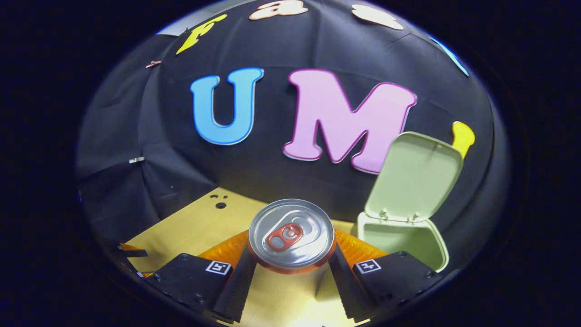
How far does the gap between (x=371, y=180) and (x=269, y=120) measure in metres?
0.38

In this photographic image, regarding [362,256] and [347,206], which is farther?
[347,206]

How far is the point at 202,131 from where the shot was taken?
0.48 meters

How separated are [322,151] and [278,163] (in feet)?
0.51

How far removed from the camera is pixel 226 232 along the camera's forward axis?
0.48 m

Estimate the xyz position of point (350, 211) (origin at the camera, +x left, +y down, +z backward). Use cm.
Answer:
(-23.7, 19.2, -51.9)

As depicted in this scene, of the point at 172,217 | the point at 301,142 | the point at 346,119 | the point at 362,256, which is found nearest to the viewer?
the point at 362,256

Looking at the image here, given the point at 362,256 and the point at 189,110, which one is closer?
the point at 362,256

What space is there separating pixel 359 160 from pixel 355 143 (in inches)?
2.29

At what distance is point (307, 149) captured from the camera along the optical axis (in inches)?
16.68

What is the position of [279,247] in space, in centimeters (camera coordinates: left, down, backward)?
(0.6, 5.3, -7.5)

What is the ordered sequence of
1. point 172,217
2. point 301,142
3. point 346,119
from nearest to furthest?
point 346,119
point 301,142
point 172,217

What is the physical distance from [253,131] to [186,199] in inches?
28.69

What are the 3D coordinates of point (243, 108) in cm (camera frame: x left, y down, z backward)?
(14.7, -21.1, -40.6)

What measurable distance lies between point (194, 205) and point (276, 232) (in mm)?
728

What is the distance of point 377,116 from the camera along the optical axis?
1.012 ft

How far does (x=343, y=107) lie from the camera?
329 millimetres

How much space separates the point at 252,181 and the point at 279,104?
369 mm

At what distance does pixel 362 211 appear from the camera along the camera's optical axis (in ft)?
1.62

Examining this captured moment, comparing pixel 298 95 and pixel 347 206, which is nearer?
pixel 298 95

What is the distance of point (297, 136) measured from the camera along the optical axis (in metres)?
0.41

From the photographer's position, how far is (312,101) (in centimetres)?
34.7

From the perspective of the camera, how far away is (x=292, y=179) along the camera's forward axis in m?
0.51
